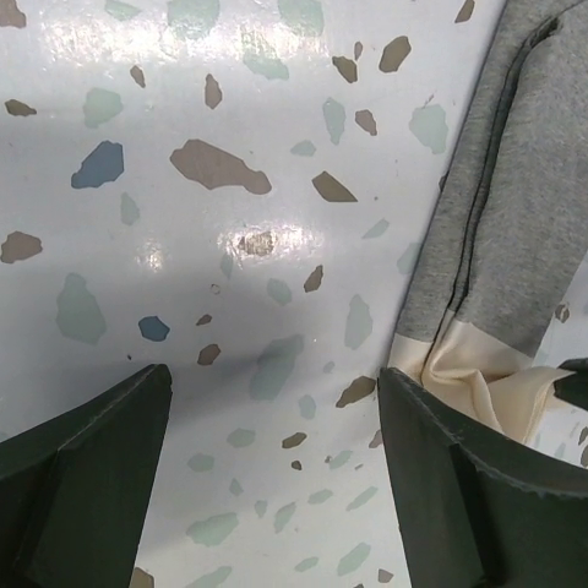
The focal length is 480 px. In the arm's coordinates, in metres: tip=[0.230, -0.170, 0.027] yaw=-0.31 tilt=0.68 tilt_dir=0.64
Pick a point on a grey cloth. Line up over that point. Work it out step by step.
Grey cloth: pixel (576, 72)
Going straight down, the gripper lands at: (252, 354)
Offset right in the picture ≈ 0.137 m
Offset up in the picture ≈ 0.097 m
Picture right, in the arm's axes = (cos(yaw), sin(yaw)) = (cos(-0.31), sin(-0.31)) = (0.952, -0.305)
Picture up, in the arm's axes = (-sin(yaw), cos(yaw)) = (0.305, 0.952)
Move = offset right * picture right + offset up * picture up = 0.137 * (0.952, -0.305) + 0.097 * (0.305, 0.952) = (0.160, 0.051) m
Goal = tip + move = (0.230, -0.170) + (0.160, 0.051) = (0.390, -0.119) m
Length of the move = sqrt(0.160^2 + 0.051^2) = 0.168 m
Lined up already (within 0.02 m)? 0.168 >= 0.02, so no
